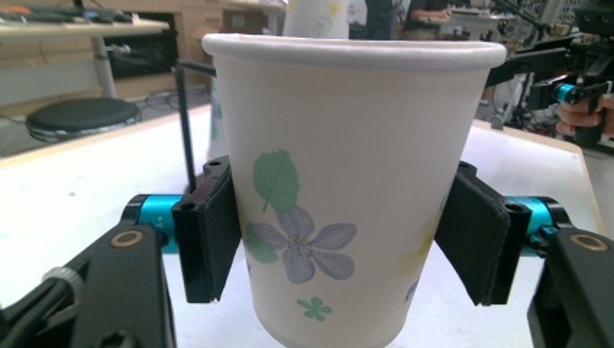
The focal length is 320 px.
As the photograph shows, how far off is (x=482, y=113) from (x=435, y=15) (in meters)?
0.939

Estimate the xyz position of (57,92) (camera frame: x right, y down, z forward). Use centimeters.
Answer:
(-125.2, -41.0, 156.0)

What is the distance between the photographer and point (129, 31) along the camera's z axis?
4.358 feet

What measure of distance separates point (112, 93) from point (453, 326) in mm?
1955

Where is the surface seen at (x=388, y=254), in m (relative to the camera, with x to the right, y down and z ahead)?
(0.019, 0.019, 0.074)

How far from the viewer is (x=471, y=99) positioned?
64mm

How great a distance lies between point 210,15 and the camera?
270.5 cm

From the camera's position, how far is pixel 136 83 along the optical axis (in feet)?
8.052

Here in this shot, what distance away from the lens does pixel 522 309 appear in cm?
21.3

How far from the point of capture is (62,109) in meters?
1.029

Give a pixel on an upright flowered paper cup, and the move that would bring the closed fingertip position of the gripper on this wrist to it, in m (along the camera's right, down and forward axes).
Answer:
(348, 189), offset (-0.001, -0.004, -0.049)

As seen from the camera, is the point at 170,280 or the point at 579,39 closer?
the point at 170,280

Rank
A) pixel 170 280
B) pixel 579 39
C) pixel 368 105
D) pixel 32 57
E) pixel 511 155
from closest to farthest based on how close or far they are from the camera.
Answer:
pixel 368 105 < pixel 170 280 < pixel 579 39 < pixel 511 155 < pixel 32 57

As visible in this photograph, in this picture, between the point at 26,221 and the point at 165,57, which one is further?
the point at 165,57

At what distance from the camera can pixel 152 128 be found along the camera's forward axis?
1.412 ft

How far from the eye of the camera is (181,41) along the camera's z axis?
8.478 feet

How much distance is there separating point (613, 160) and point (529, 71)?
8.511ft

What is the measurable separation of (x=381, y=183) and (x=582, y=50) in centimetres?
37.5

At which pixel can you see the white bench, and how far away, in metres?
(71, 189), 0.293 metres
